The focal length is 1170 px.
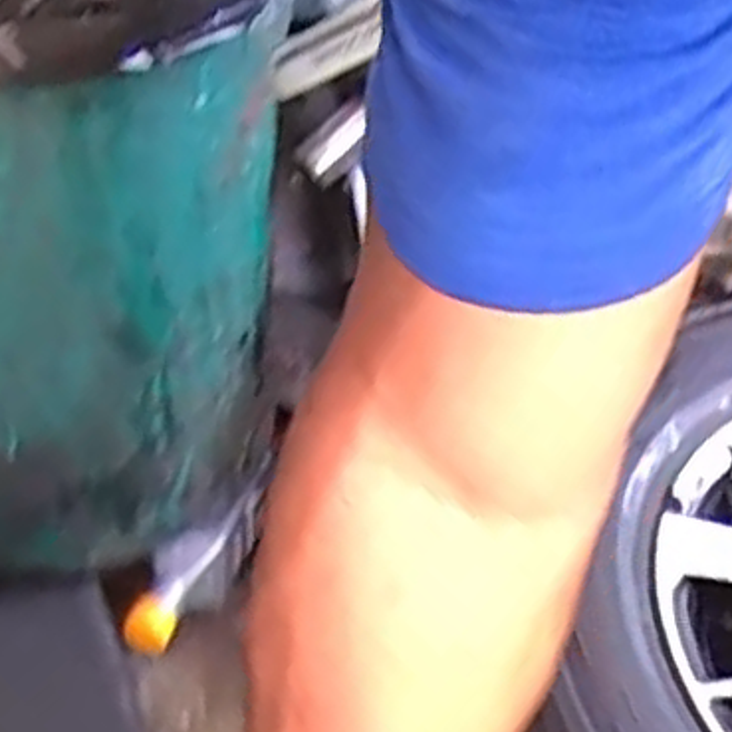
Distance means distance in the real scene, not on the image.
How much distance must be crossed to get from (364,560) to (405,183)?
0.112m

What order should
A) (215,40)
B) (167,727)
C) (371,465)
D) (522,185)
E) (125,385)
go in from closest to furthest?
(522,185) → (371,465) → (215,40) → (125,385) → (167,727)

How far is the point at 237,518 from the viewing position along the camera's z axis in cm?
103.0

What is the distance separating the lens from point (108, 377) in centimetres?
82.8

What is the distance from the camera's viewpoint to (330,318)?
1241 millimetres

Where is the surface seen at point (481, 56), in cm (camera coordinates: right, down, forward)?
(2.8, -7.6, 29.0)

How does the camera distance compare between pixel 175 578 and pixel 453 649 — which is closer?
pixel 453 649

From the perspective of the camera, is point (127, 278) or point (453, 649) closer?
point (453, 649)

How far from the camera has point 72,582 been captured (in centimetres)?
98.1

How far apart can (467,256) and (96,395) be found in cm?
57.6

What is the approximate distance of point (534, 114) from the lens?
0.286 meters

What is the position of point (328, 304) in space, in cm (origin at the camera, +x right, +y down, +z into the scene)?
(-4.1, -6.5, 123.7)

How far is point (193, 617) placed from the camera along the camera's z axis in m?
1.036

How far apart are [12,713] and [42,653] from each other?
5.5 cm

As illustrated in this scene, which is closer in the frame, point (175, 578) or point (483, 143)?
point (483, 143)

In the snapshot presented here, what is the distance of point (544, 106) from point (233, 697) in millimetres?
820

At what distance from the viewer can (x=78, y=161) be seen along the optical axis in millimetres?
704

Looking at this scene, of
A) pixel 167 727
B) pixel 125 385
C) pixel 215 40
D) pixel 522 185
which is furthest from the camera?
pixel 167 727

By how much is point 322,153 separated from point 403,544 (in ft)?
1.975

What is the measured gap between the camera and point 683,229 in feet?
0.999

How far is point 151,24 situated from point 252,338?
341mm

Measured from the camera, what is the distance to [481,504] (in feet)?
1.130

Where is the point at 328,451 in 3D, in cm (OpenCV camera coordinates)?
(-1.2, 2.6, 35.6)
